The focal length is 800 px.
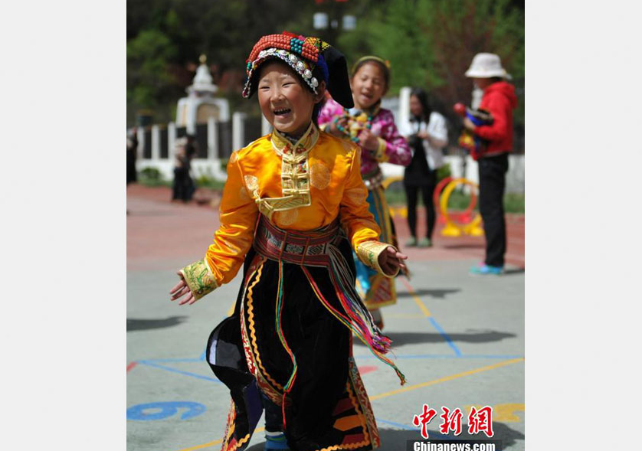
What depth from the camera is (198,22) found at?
47.1 metres

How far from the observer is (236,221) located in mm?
3672

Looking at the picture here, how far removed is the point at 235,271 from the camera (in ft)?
12.2

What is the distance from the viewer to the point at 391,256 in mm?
3435

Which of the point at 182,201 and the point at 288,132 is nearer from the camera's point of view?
the point at 288,132

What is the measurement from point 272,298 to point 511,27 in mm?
26361

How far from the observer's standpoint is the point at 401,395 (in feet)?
15.2

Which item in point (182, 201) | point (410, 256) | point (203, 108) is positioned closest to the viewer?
point (410, 256)

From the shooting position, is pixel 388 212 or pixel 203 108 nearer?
pixel 388 212

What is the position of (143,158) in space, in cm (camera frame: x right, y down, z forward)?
(-815, -310, 3687)

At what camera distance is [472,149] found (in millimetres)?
8626

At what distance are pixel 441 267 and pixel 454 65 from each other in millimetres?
17890

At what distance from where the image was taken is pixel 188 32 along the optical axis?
152 ft

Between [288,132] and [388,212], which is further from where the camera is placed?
[388,212]

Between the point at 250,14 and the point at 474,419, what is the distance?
48.0 meters

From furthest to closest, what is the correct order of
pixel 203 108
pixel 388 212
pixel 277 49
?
pixel 203 108, pixel 388 212, pixel 277 49

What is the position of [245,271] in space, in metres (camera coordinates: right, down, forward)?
(-0.36, 0.22, 3.78)

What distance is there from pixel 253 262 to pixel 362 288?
6.95 feet

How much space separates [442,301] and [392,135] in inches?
89.6

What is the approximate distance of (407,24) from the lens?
31.8 m

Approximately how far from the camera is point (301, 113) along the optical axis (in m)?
3.49

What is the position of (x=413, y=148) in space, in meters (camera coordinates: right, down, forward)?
(1.19, -0.99, 10.31)

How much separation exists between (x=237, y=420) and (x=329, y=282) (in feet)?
2.46
